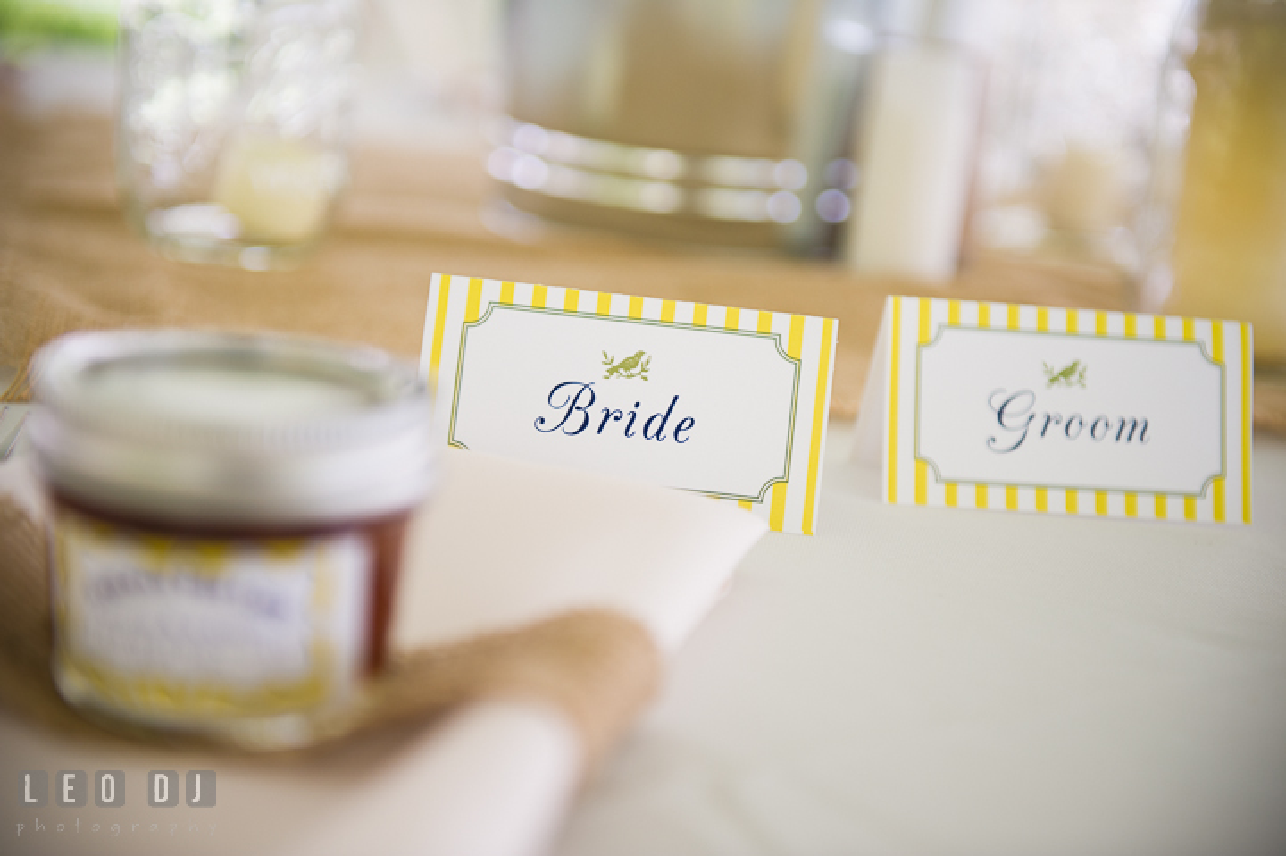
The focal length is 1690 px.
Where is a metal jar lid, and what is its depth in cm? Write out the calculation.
Position in the image: (231, 428)
Edge pixels: (34, 413), (431, 442)
Span in the image = √((431 - 34)² + (442 - 413)²) = 398 px
Actual span ≈ 7.1 cm
Depth = focal length · actual span / span in the image = 1690 · 7.1 / 398 = 30.1 cm
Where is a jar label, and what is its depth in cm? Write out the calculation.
Position in the image: (211, 619)
Edge pixels: (58, 608), (365, 629)
Span in the image = √((365 - 58)² + (629 - 608)²) = 308 px
Actual span ≈ 5.5 cm
Depth = focal length · actual span / span in the image = 1690 · 5.5 / 308 = 30.2 cm
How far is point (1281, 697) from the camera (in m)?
0.382
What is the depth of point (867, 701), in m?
0.361
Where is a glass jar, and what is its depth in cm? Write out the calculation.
Position in the image: (224, 524)
Edge pixels: (220, 738), (231, 335)
Span in the image = √((231 - 220)² + (738 - 335)²) = 403 px
Actual span ≈ 7.2 cm
Depth = focal length · actual span / span in the image = 1690 · 7.2 / 403 = 30.2 cm
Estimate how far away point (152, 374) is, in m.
0.322
